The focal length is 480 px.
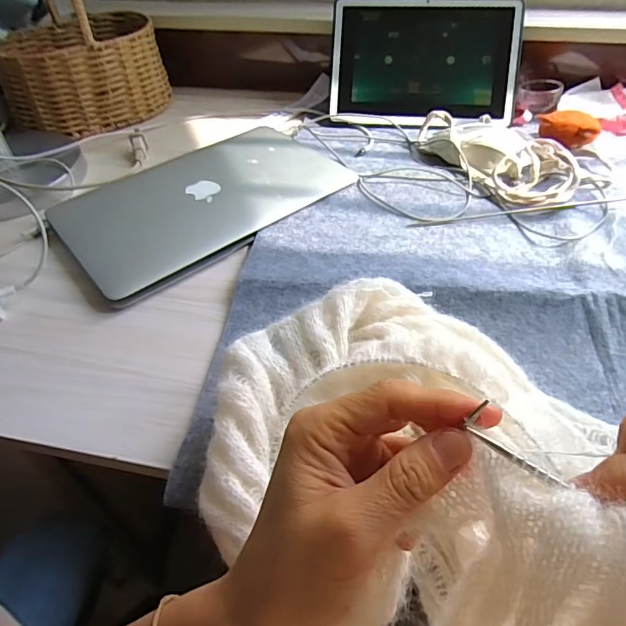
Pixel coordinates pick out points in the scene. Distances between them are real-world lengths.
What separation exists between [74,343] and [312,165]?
0.324 m

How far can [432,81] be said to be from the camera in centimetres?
63.4

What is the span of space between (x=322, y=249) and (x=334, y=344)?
0.548 feet

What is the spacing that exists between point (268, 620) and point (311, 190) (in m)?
0.432

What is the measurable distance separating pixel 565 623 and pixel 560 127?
54.8 centimetres

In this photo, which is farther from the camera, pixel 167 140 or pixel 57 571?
pixel 167 140

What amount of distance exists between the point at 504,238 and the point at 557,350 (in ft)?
0.469

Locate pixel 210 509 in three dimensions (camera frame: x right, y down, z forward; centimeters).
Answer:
(-5.8, 11.1, 27.5)

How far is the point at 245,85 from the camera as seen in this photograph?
0.854 m

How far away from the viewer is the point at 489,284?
40.7 cm

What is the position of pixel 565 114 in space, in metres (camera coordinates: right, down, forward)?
(0.297, -0.234, 0.564)

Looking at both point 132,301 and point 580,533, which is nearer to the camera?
point 580,533

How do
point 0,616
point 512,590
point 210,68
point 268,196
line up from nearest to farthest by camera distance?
point 512,590
point 0,616
point 268,196
point 210,68

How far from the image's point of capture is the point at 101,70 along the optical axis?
0.643 meters

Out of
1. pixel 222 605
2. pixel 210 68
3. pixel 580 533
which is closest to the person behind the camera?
pixel 580 533

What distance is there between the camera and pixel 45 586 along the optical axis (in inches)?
14.47

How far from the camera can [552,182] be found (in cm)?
52.7

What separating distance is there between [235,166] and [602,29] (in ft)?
1.673

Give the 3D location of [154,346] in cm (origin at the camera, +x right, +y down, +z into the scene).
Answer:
(-13.2, 2.8, 40.2)

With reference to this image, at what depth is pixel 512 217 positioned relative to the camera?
0.497 metres

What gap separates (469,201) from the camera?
52.3 cm

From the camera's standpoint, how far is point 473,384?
292 mm

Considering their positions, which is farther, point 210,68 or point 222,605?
point 210,68
